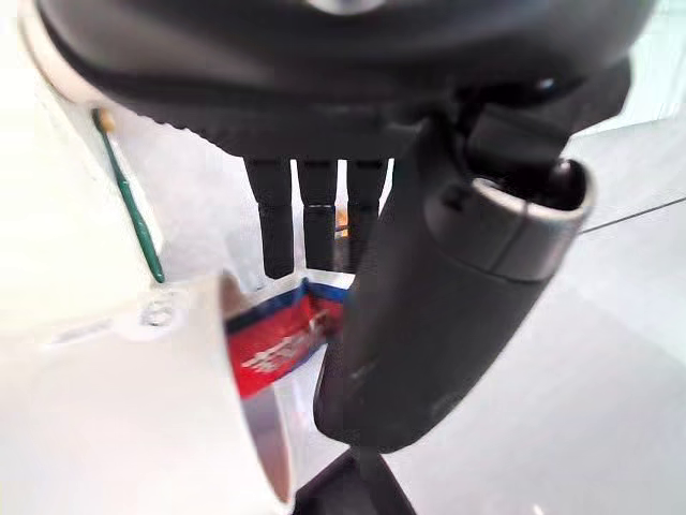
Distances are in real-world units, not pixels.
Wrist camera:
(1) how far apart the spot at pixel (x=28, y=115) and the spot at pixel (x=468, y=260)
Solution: roughly 29.5 cm
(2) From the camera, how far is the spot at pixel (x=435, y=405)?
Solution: The camera is 7.1 cm from the spot at pixel (x=435, y=405).
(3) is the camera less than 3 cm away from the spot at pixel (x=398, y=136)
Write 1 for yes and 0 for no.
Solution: 0
